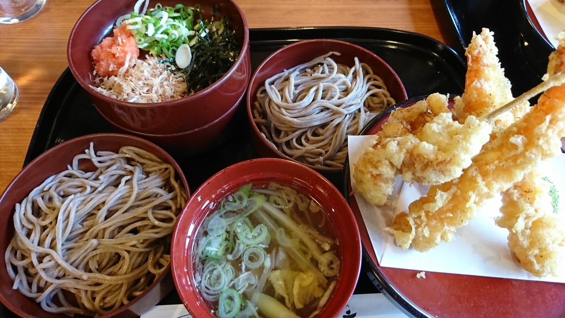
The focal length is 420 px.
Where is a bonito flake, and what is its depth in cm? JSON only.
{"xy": [144, 82], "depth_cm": 30.7}
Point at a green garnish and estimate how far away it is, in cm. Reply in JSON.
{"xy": [212, 57], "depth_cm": 31.9}
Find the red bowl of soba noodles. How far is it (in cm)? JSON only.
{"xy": [318, 101], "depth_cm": 32.8}
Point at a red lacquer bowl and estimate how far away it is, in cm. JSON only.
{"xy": [306, 56], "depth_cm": 35.1}
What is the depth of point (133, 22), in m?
0.322
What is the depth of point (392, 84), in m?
0.337
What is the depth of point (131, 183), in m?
0.283
